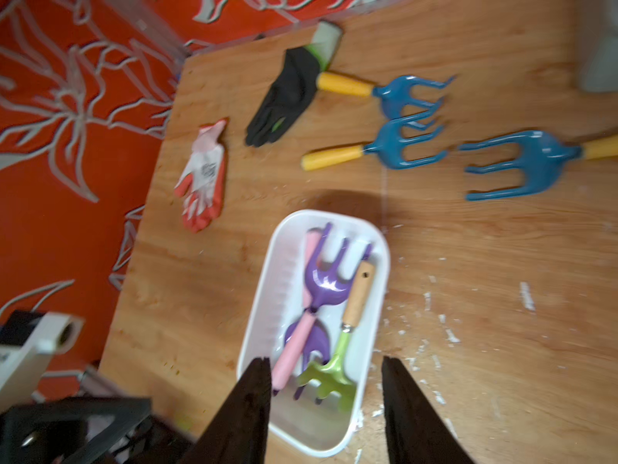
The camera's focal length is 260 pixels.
1. To back the gripper away from the pink handle near (x=294, y=347) along the image's horizontal axis, should it move left or right?
Right.
2. If the white storage box near (x=314, y=427) stays perfectly still, does the gripper have to move to the right to line up with it?
No.
3. Which way along the left-right axis of the frame is the wooden handle near (x=366, y=269) from the hand?
Right.
4. Would the fingertips overshoot the pink handle near (x=294, y=347) if the gripper advanced 4 in?
No.
5. To get the wooden handle near (x=366, y=269) onto the white storage box near (x=314, y=427), is the required image direction down or up?
Down.
6. For moving the white storage box near (x=314, y=427) to the pink handle near (x=294, y=347), state the direction in the image: up or down.
Up.
